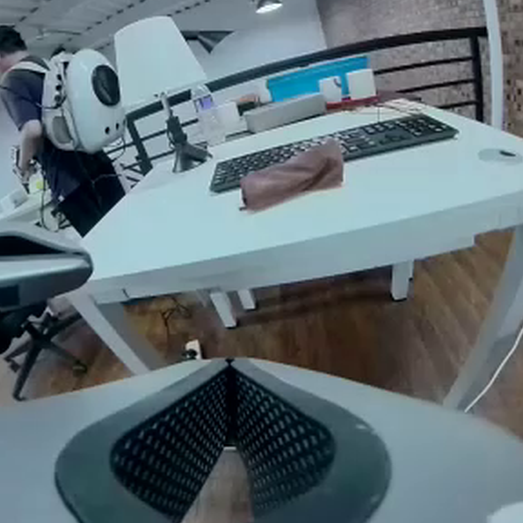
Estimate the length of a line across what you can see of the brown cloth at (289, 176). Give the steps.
Real size ≈ 14.3 cm
Edges: (242, 191), (342, 160)
Size in pixels = √((342 - 242)² + (191 - 160)²) = 105 px
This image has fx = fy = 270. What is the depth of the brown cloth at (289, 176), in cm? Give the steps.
Distance from the camera = focal length × real size / size in pixels = 270 × 14.3 / 105 = 36.8 cm
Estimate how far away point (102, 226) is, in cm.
52.9
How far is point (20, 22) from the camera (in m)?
3.231
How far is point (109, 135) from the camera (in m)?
1.120
